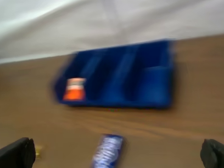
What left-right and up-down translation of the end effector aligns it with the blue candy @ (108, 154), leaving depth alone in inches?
0.9 inches to the left and 7.5 inches down in the gripper's frame.
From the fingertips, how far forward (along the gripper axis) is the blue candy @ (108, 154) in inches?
Looks like 6.0 inches.
